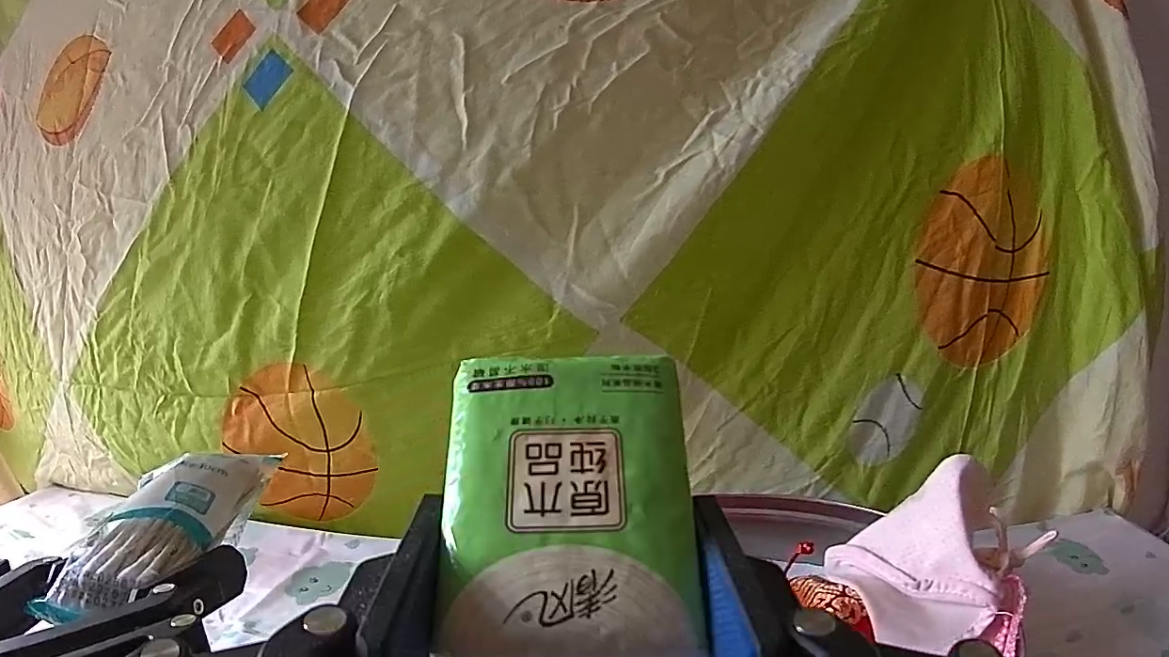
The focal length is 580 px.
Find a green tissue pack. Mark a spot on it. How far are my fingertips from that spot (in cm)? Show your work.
Where the fingertips would meet: pixel (569, 519), depth ≈ 12.9 cm
Green tissue pack: pixel (571, 564), depth ≈ 9.7 cm
Forward = object depth − fingertip depth = 9.7 − 12.9 = -3.2 cm
Right of the fingertips ≈ 0.0 cm
Down from the fingertips ≈ -0.1 cm
Total distance = √(forward² + right² + down²) = √((-3.2)² + 0.0² + (-0.1)²) = 3.2 cm
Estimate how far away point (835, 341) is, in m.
0.389
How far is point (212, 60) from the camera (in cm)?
37.4
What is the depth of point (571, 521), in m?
0.102
